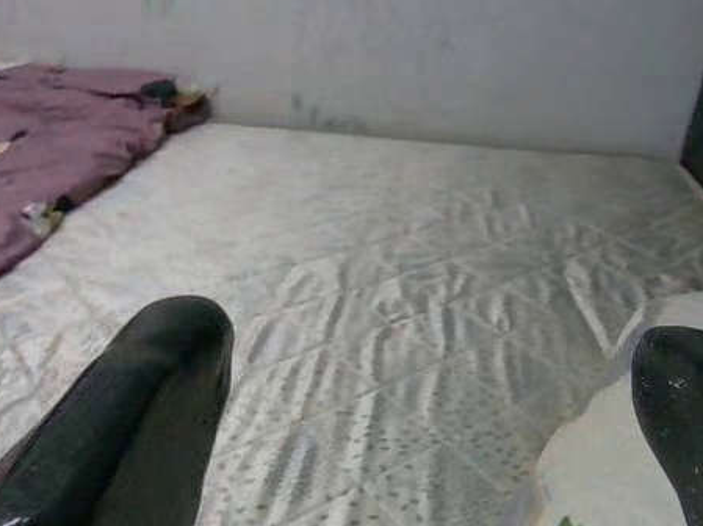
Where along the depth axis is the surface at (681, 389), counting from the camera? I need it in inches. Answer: I'd say 3.4in.
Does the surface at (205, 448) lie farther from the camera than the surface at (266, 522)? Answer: No
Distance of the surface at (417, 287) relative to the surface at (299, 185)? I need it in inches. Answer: ~15.3in
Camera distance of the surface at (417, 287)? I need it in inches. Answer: The depth is 33.7in.
